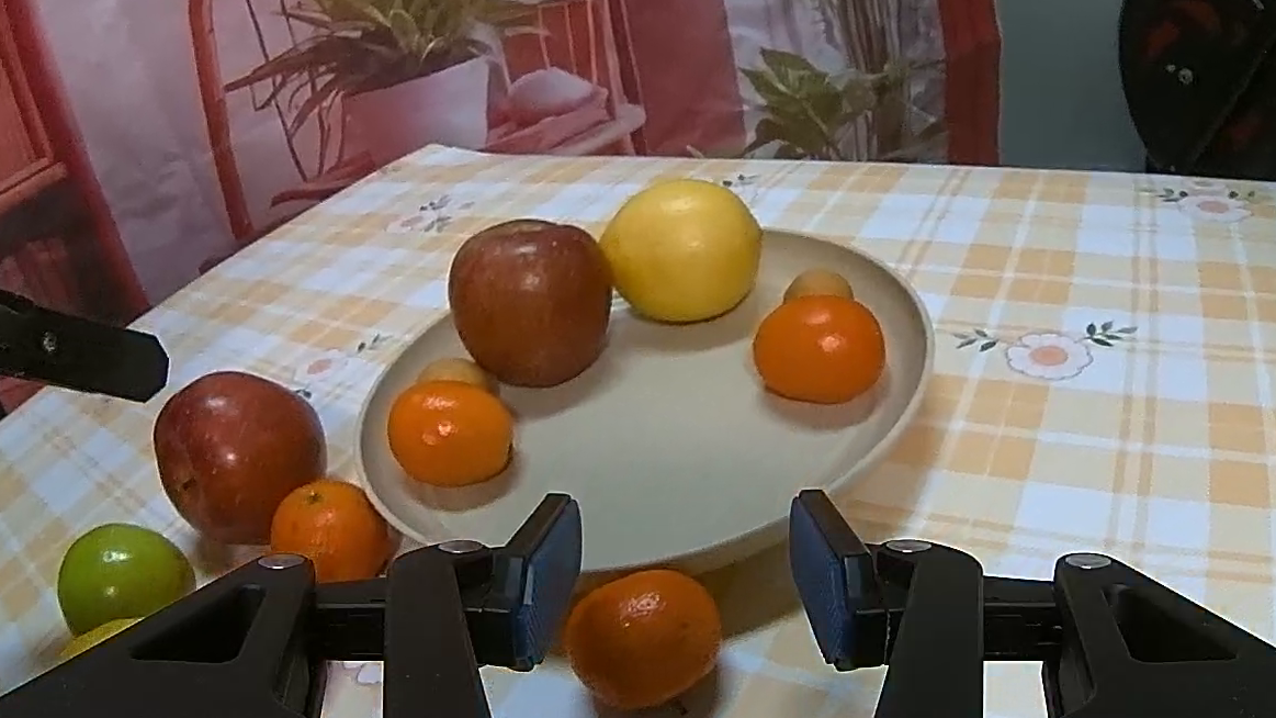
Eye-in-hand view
Q: Could you tell me the width of the tangerine at pixel (816, 345)?
A: Looks like 4.3 cm.
Q: distance camera the lemon at pixel (681, 246)
A: Close to 30.1 cm.
Q: Pick the farther one: the tangerine at pixel (816, 345) or the exercise bike.
A: The exercise bike, it's more distant.
Q: What depth does the camera see the plate at?
A: Close to 25.7 cm.
